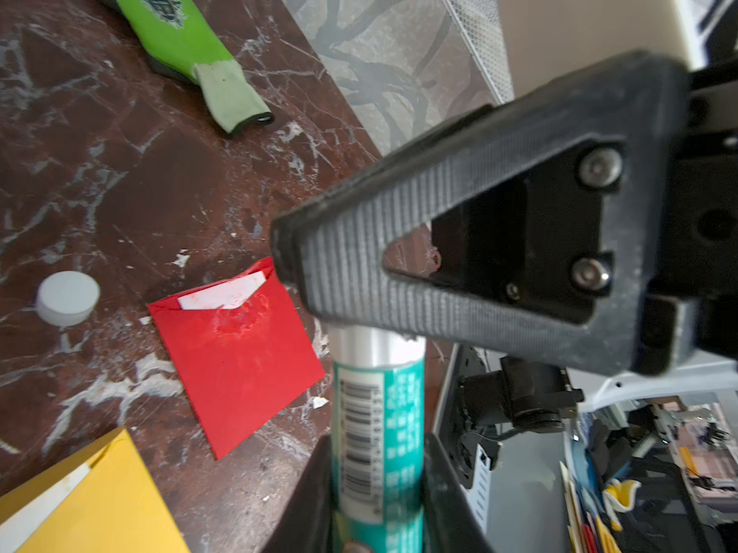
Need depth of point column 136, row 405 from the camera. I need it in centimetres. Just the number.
19.5

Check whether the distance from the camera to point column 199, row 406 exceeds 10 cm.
Yes.

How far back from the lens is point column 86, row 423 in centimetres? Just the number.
17.8

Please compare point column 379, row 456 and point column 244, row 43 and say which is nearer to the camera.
point column 379, row 456

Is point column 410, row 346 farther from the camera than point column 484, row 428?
No.

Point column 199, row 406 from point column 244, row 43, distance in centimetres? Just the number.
40.3

